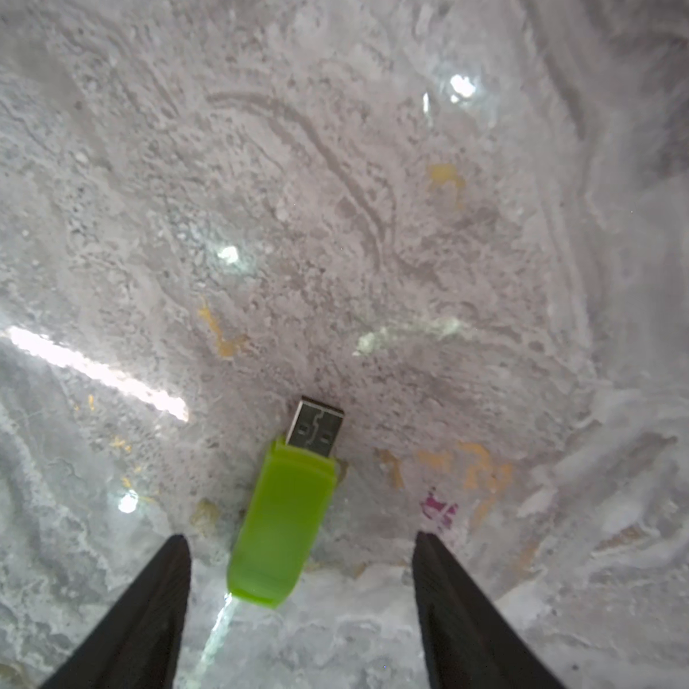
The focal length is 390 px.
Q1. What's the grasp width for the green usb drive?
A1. 1.8 cm.

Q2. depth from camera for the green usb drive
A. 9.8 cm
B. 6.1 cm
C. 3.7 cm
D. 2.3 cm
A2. A

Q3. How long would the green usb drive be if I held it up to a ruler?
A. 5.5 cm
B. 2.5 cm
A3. A

